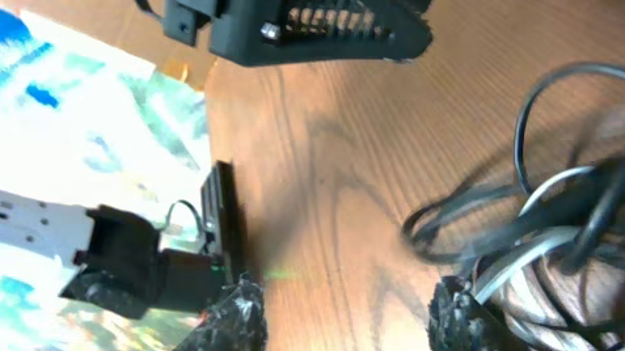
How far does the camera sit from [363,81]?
39.3cm

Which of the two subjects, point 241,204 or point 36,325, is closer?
point 241,204

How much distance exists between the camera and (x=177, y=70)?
0.898 meters

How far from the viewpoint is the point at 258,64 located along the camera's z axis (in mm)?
170

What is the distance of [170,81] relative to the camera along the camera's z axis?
913mm

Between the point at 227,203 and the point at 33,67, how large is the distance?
0.559 m

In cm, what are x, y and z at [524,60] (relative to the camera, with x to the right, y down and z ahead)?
(12.9, -6.9, 24.7)

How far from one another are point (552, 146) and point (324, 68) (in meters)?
0.292

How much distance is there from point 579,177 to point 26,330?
150.1 cm

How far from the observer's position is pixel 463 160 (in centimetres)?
26.6

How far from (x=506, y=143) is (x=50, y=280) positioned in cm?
36.9

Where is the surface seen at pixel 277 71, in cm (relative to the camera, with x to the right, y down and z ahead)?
(-4.7, -14.3, 58.3)

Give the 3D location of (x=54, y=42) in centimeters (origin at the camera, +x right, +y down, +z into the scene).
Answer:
(-48.0, -24.9, 81.3)

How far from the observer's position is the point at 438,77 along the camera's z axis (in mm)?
308

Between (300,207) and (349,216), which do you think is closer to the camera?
(349,216)

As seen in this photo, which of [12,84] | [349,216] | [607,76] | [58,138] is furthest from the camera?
[58,138]

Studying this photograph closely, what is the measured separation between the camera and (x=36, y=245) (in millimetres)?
353

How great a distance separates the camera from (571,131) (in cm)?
21.0

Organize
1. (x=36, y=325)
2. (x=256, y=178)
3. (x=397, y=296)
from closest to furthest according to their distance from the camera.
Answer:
(x=397, y=296) → (x=256, y=178) → (x=36, y=325)

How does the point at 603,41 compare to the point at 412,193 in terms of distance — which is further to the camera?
the point at 412,193

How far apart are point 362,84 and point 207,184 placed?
318mm

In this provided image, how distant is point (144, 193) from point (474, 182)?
976 mm

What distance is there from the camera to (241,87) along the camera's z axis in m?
0.697
